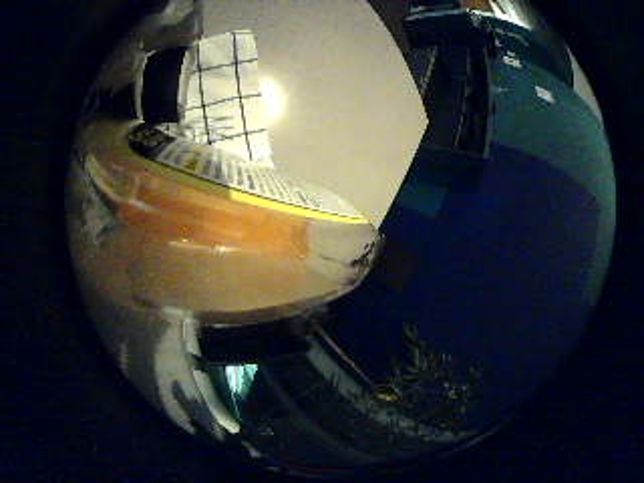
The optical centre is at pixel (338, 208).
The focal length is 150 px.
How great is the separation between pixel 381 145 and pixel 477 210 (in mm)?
1268

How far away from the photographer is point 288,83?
0.21 metres

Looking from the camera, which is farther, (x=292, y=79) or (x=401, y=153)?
(x=401, y=153)

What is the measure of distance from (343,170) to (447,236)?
133.1 centimetres

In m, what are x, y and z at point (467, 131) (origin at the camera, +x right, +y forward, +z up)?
(1.179, 1.078, 0.708)

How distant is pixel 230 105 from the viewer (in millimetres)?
159

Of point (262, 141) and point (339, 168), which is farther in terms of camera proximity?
point (339, 168)

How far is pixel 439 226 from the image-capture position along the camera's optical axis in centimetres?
129.4

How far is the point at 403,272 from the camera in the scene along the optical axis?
1340mm

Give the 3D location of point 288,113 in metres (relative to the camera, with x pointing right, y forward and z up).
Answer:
(-0.096, 0.227, 0.160)

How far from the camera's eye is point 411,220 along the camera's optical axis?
1.53m

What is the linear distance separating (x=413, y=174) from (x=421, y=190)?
8.15 inches

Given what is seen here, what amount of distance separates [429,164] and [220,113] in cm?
148.1

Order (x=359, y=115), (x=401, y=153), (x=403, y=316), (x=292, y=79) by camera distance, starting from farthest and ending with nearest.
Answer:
(x=403, y=316) → (x=401, y=153) → (x=359, y=115) → (x=292, y=79)

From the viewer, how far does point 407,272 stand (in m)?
1.31

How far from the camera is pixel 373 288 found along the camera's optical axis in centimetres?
152.1

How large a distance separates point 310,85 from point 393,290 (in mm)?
1645

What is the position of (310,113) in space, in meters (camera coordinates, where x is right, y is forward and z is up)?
(-0.062, 0.253, 0.173)

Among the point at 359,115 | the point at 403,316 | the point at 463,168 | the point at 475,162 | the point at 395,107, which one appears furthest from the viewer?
the point at 403,316

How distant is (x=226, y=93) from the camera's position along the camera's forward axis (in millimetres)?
147

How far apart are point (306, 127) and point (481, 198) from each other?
1.52m

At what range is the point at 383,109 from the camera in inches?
14.53

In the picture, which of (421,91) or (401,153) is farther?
(421,91)
